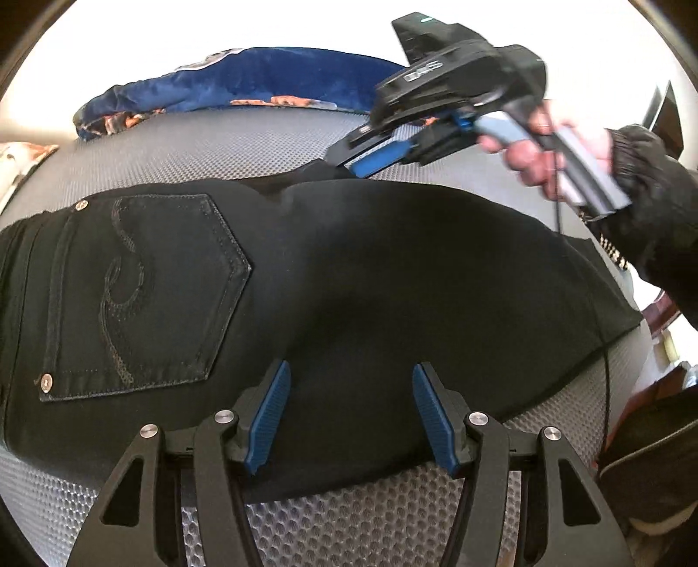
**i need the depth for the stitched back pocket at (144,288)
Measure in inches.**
Somewhere near 4.2 inches.

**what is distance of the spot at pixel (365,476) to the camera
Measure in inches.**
That's 3.7 inches.

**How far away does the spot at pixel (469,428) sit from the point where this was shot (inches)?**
Roughly 2.8 inches.

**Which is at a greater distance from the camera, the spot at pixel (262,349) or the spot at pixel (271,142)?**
The spot at pixel (271,142) is the more distant one.

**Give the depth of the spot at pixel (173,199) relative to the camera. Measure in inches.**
I'd estimate 5.0 inches.

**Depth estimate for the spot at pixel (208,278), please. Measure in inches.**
Looks like 4.8 inches.

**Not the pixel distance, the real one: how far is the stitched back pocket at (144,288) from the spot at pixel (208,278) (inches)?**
Roughly 1.4 inches.

